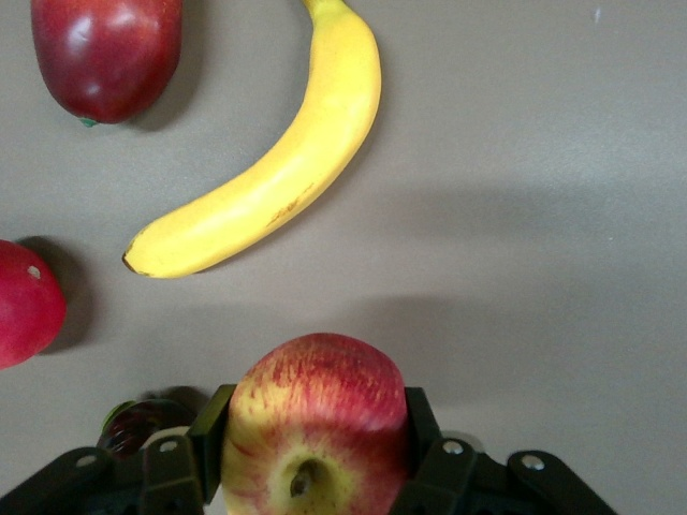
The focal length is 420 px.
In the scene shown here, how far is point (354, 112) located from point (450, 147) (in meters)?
0.065

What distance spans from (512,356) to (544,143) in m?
0.128

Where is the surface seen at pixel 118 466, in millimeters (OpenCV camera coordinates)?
(-61, 55, 111)

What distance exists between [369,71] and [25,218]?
0.746ft

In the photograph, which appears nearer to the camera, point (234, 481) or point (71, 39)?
point (234, 481)

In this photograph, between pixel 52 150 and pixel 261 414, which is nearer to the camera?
pixel 261 414

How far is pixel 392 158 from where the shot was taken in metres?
0.241

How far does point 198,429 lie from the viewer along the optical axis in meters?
0.124

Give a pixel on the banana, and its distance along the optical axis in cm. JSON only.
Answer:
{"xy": [269, 162], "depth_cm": 20.9}

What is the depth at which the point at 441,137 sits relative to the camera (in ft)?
0.783

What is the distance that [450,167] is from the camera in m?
0.241

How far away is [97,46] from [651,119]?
291mm

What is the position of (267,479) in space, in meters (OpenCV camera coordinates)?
(-0.024, 0.065, 0.124)

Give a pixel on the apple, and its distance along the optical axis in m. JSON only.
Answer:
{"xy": [313, 424], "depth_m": 0.124}

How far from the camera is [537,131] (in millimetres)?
236

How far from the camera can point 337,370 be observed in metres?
0.134

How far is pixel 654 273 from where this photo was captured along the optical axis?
9.60 inches

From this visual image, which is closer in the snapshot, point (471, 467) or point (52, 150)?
point (471, 467)

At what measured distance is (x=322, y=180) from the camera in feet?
0.696
